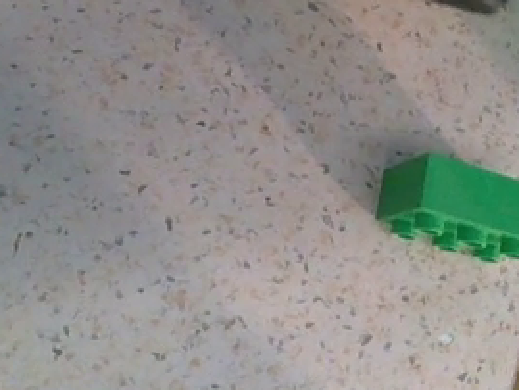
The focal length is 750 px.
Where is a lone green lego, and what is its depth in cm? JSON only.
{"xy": [466, 206], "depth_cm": 23.9}
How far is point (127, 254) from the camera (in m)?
0.239
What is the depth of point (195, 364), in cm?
23.6
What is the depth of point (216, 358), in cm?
23.8
